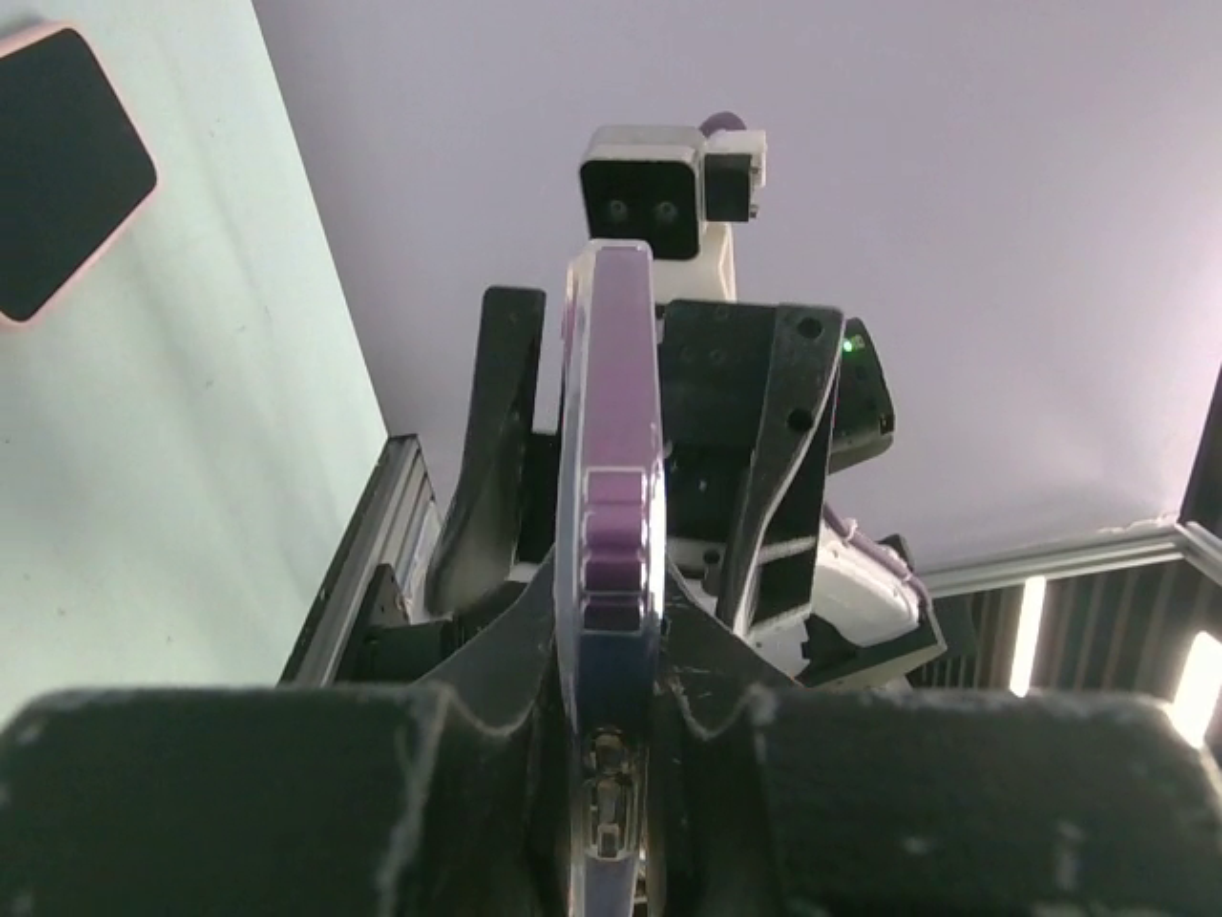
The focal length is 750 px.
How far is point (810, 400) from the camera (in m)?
0.240
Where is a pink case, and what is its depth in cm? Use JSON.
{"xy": [44, 33], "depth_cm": 30.0}
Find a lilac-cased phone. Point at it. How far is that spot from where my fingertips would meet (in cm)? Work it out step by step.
Where the fingertips would meet: pixel (608, 553), depth ≈ 14.9 cm
Lilac-cased phone: pixel (613, 488), depth ≈ 8.8 cm
Ahead = object depth − fingertip depth = 8.8 − 14.9 = -6.1 cm
Right of the fingertips ≈ 0.1 cm
Down from the fingertips ≈ -1.5 cm
Distance = √(ahead² + right² + down²) = √((-6.1)² + 0.1² + (-1.5)²) = 6.3 cm
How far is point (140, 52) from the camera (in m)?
0.385
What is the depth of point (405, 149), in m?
0.672
